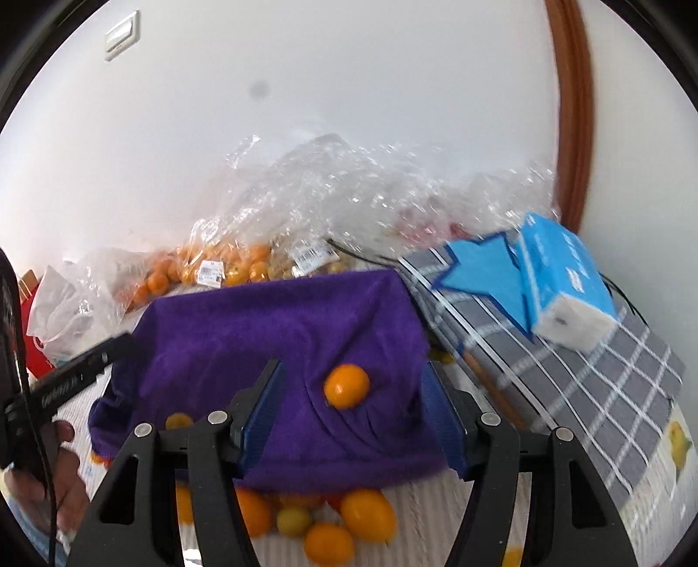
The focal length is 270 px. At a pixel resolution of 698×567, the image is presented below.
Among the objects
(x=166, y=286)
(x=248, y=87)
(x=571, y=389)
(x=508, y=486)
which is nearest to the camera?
(x=508, y=486)

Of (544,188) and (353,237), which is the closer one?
(353,237)

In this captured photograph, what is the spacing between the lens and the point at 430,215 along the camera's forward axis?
358 mm

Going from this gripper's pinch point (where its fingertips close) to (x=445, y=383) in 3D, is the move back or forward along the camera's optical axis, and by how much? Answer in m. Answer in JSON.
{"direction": "back", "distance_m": 0.039}

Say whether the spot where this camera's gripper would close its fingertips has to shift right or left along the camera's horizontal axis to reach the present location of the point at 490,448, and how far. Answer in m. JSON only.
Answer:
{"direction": "right", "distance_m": 0.037}

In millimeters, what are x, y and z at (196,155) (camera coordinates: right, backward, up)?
(-257, -339, 230)

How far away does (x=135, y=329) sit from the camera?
0.830ft

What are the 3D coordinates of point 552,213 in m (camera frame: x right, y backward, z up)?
(0.402, -0.417, 0.169)

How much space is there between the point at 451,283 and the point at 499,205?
9.25 inches

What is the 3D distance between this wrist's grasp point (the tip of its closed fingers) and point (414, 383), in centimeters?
8.0

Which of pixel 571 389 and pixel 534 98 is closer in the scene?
pixel 571 389

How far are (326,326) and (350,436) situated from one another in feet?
0.398

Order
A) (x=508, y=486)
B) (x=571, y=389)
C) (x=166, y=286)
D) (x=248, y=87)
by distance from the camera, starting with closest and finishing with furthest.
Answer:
1. (x=508, y=486)
2. (x=571, y=389)
3. (x=248, y=87)
4. (x=166, y=286)

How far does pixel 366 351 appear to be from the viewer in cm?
24.3

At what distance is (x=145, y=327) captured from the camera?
0.264m

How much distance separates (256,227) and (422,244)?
0.787 ft

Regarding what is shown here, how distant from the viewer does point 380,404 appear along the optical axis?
0.650 feet

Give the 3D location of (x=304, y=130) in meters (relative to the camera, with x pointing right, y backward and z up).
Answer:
(-0.075, -0.343, 0.250)

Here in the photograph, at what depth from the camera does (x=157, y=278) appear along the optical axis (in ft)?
1.179

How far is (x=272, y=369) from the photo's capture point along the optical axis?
98 millimetres

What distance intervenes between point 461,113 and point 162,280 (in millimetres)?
562

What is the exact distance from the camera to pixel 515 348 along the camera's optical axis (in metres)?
0.186

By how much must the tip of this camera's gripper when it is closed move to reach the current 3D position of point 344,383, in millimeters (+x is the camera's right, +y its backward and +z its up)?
(-8, -66, -29)

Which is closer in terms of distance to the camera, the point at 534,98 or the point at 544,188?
the point at 534,98

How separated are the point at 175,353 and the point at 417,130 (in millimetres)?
457

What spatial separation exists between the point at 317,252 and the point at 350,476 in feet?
0.873

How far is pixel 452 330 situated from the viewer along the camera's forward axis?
21.9 cm
